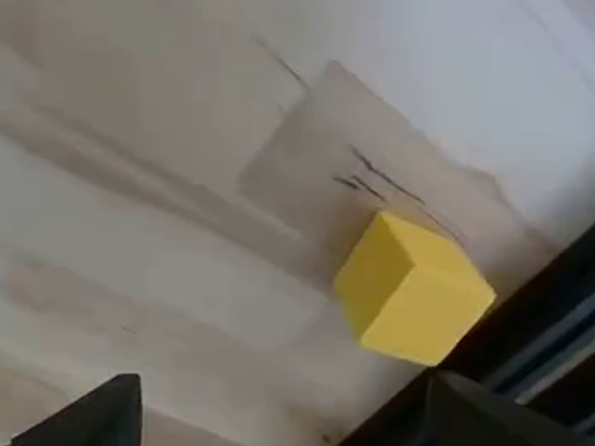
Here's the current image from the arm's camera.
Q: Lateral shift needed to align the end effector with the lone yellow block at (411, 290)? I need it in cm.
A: 4.0 centimeters to the right
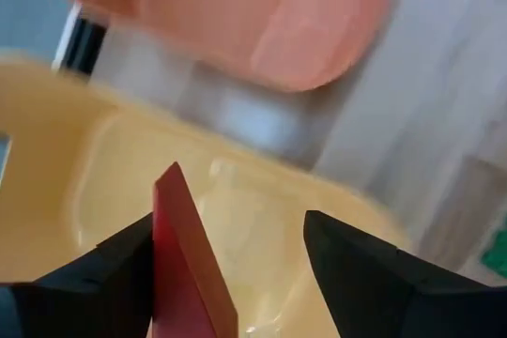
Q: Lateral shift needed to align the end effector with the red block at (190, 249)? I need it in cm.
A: 1.6 centimeters to the left
